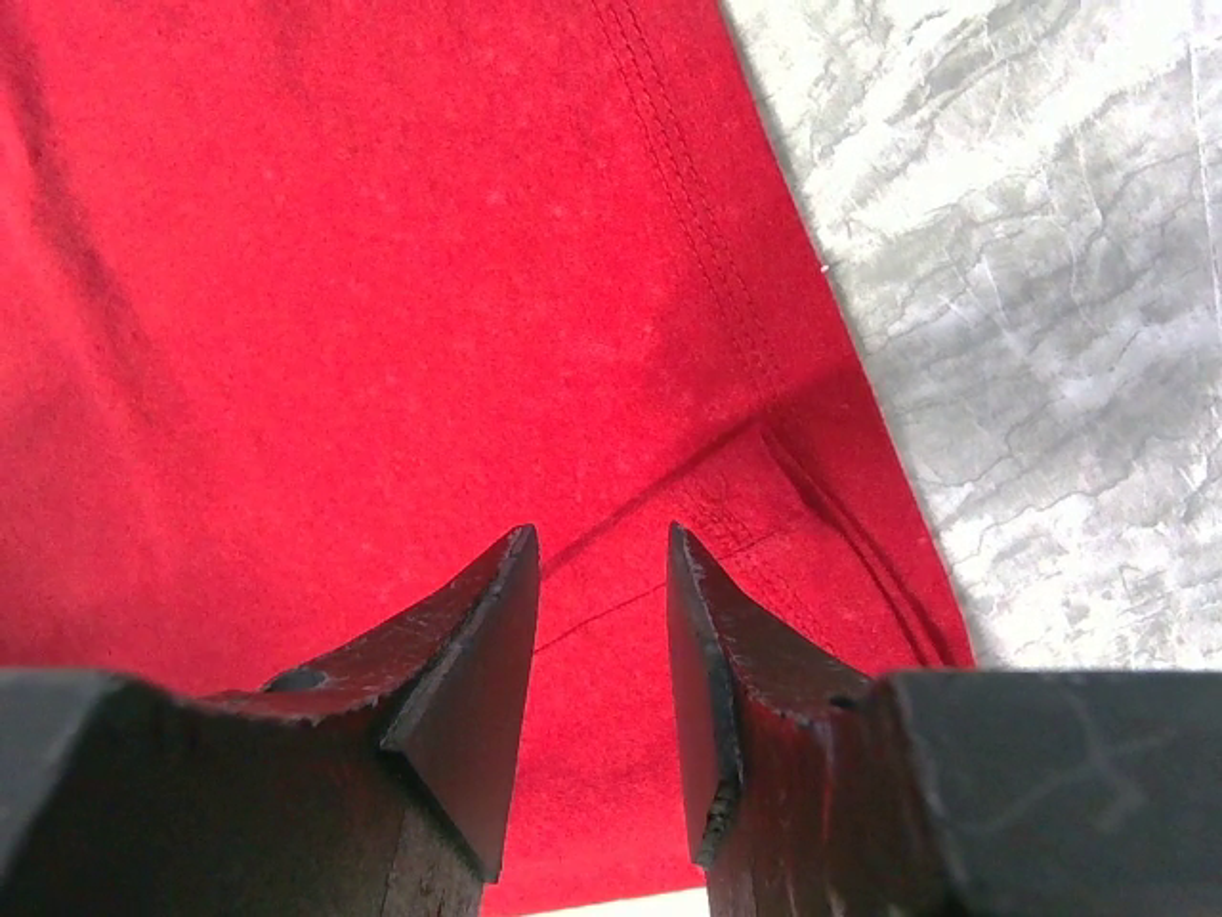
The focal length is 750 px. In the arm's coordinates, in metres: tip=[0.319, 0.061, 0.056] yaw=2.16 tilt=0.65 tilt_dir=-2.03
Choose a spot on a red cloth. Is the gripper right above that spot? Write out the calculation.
Red cloth: at (379, 285)
Where the gripper would land: (669, 475)
Offset right in the picture ≈ -0.081 m
Offset up in the picture ≈ 0.044 m
Picture right, in the arm's axes = (cos(yaw), sin(yaw)) = (cos(2.16), sin(2.16)) = (-0.556, 0.831)
Picture up, in the arm's axes = (-sin(yaw), cos(yaw)) = (-0.831, -0.556)
Move = offset right * picture right + offset up * picture up = -0.081 * (-0.556, 0.831) + 0.044 * (-0.831, -0.556) = (0.008, -0.092) m
New position = tip + move = (0.319, 0.061) + (0.008, -0.092) = (0.327, -0.031) m
Distance to move = sqrt(0.008^2 + (-0.092)^2) = 0.092 m
Lined up (within 0.02 m)? 0.092 >= 0.02, so no
